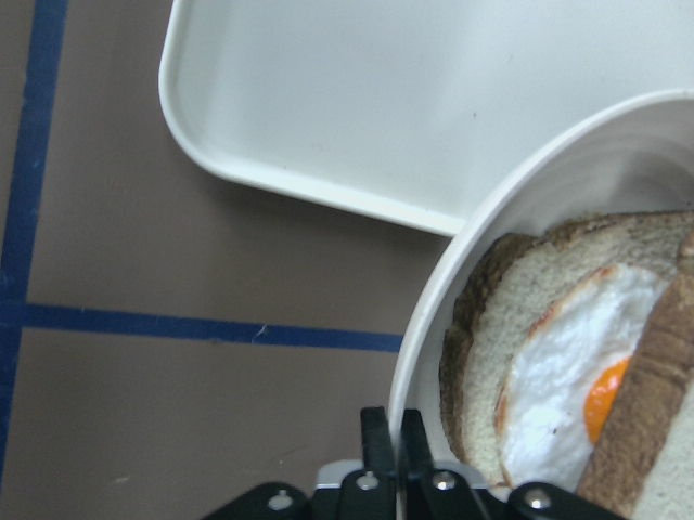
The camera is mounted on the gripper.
Of the spot at 140,324 and the fried egg located at 548,374, the shallower in depth is the fried egg located at 548,374.
Of the spot at 408,217 and the spot at 207,161, the shallower in depth is the spot at 207,161.
Of the spot at 624,173 and the spot at 392,54, the shallower in depth is the spot at 624,173.
The distance between the lens and the spot at 376,48 is 22 cm.
The segment joining the fried egg located at 548,374 and the spot at 408,217 has a length of 11 cm.
The camera sees the spot at 30,321 at a depth of 20 cm.
The real-world distance between the spot at 376,48 and the spot at 207,161 is approximately 9 cm.
